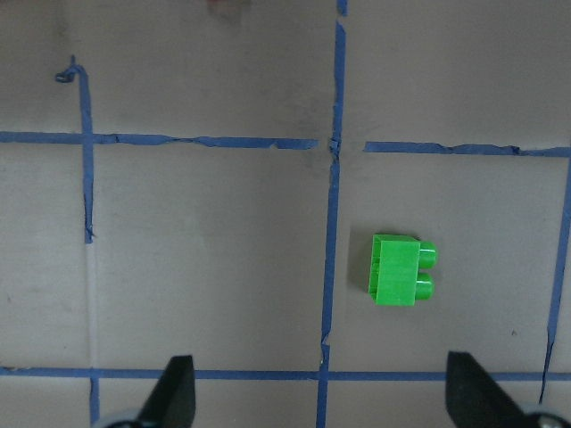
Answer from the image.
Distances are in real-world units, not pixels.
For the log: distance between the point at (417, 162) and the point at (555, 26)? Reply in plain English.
The distance of the point at (417, 162) from the point at (555, 26) is about 18.1 cm.
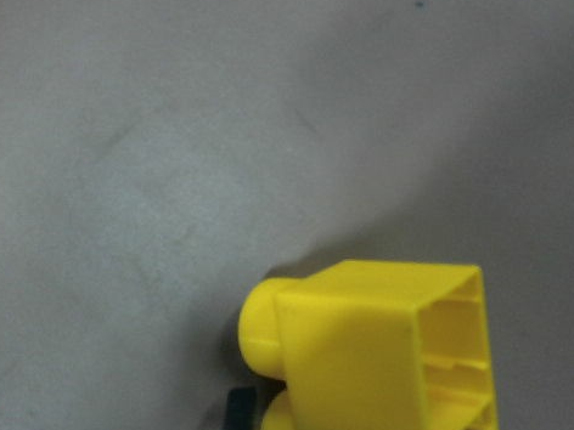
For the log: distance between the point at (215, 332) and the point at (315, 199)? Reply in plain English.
The distance of the point at (215, 332) from the point at (315, 199) is about 4.8 cm.
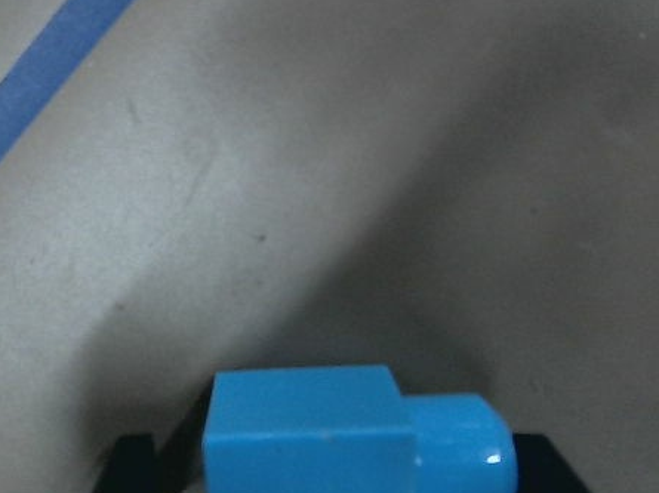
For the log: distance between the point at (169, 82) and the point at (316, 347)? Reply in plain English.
The distance of the point at (169, 82) from the point at (316, 347) is about 6.4 cm.
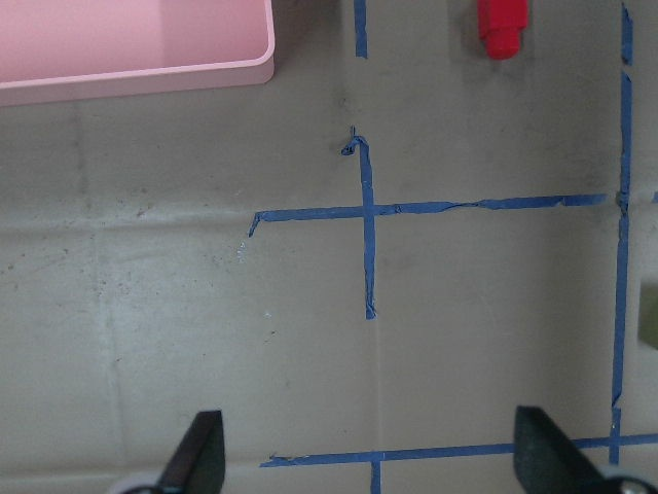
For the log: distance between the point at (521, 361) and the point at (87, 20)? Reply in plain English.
The distance of the point at (521, 361) from the point at (87, 20) is about 50.0 cm.
